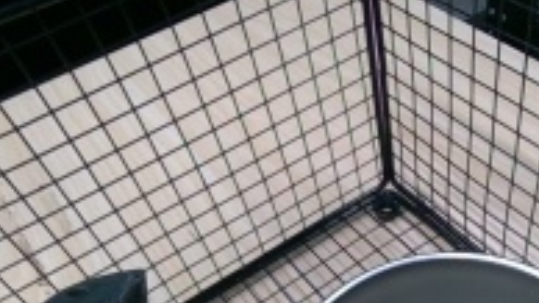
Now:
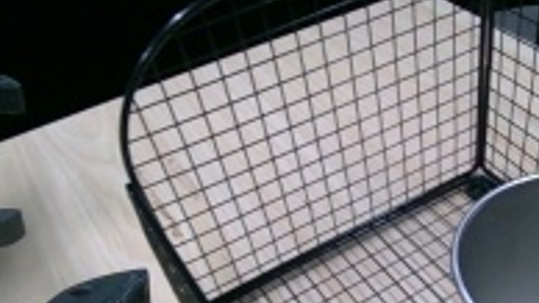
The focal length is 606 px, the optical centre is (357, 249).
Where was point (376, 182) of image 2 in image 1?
[272, 204]
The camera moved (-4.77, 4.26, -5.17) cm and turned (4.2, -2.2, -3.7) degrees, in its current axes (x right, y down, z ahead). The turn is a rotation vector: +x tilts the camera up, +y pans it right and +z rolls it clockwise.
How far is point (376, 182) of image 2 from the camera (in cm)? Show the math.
Match in image 1: (272, 204)
Lens distortion: small
Without the rotation = (272, 204) rotated by (-4.2, 2.2, 3.7) degrees = (297, 244)
Shift in x = 297 - 376 = -79 px
Pixels from centre = 297 - 357 = -60 px
Depth = (focal length * move right - pixels from centre * move ahead) / shift = (606 * (-4.77) - (-60) * (-5.17)) / (-79) = (-2890.62 - 310.2) / (-79) = -3200.82 / (-79) = 40.5 cm
